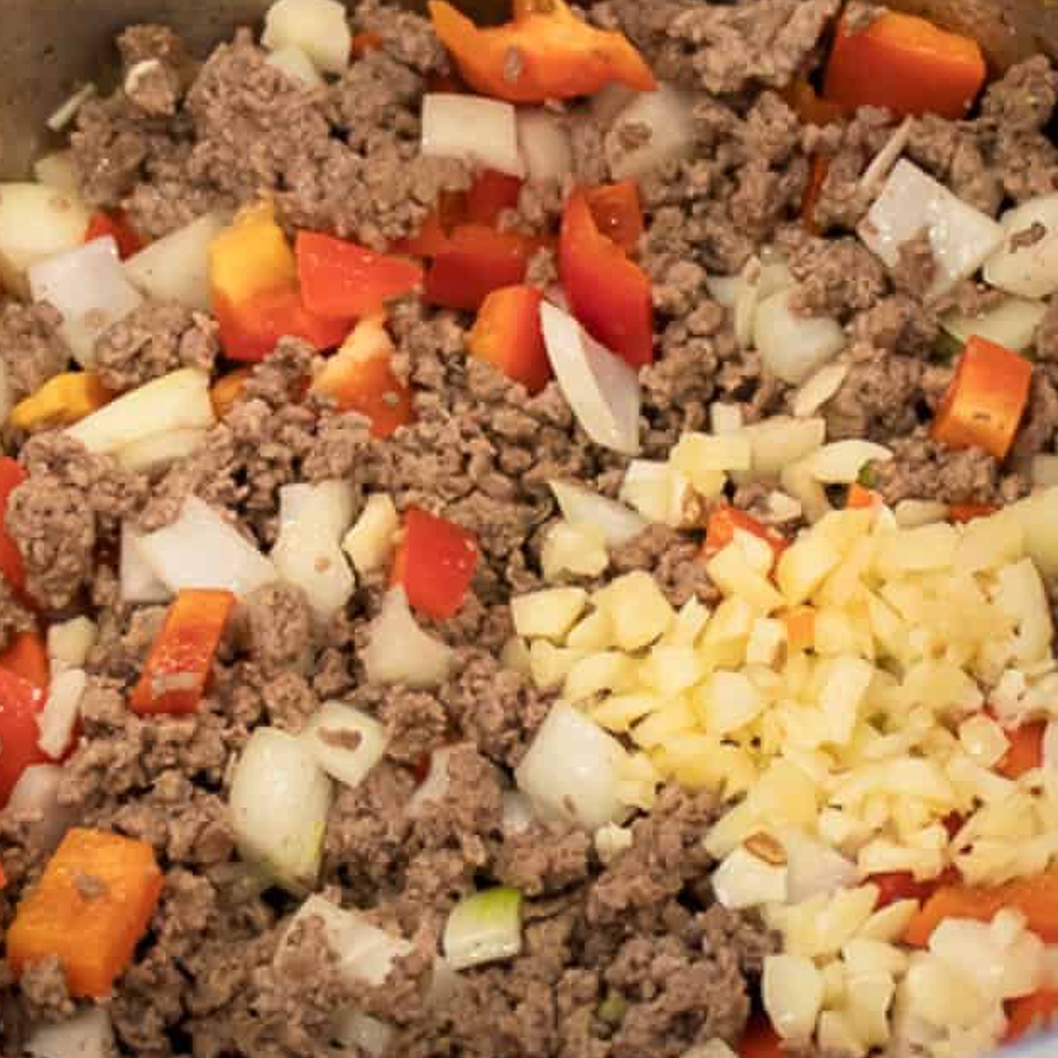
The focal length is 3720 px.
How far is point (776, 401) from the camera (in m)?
0.525
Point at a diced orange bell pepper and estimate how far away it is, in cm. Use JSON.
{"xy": [536, 54], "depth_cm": 54.9}
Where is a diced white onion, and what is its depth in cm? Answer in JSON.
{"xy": [279, 807], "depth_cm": 47.9}
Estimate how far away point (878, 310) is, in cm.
51.9
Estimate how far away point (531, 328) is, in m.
0.527
